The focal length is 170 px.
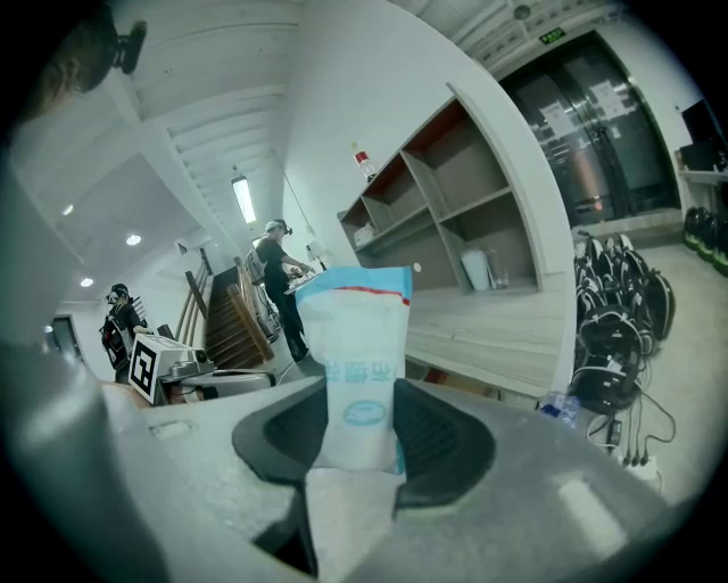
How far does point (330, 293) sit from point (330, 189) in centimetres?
135.7

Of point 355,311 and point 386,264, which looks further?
point 386,264

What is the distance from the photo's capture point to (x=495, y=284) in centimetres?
48.9

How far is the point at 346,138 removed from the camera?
0.782 m

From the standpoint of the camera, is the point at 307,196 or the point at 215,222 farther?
the point at 215,222

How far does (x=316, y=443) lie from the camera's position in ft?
0.265

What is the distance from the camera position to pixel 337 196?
3.787 feet

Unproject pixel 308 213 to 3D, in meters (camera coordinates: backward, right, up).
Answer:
(-1.752, -0.636, 0.879)

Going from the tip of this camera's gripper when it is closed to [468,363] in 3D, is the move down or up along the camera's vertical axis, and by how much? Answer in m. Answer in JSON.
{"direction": "down", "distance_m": 0.083}

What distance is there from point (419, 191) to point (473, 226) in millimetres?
266

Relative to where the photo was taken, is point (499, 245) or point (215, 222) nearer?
point (499, 245)

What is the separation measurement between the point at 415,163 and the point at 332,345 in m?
0.653

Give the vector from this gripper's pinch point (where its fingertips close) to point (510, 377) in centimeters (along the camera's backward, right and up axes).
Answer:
(-10.2, 23.7, -8.3)

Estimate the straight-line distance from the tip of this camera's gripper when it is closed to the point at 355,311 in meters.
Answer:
0.041

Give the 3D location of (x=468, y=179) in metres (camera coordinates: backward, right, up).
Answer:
(-0.460, 0.340, 0.378)

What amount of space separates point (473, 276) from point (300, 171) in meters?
1.795

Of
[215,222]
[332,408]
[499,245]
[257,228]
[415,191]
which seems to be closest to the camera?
[332,408]

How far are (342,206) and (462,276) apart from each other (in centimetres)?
96.3

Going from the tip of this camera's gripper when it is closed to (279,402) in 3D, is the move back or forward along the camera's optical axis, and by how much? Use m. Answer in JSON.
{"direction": "back", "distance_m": 0.041}

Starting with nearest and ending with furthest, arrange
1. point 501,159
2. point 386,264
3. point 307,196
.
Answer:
point 501,159 < point 386,264 < point 307,196

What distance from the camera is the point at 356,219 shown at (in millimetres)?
1016

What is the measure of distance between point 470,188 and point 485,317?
1.388 feet

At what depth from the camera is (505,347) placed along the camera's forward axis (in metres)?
0.267

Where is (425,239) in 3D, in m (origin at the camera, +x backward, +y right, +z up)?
(-0.741, 0.274, 0.242)

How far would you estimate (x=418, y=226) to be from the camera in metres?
0.728

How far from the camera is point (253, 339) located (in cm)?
229.2

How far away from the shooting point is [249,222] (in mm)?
2559
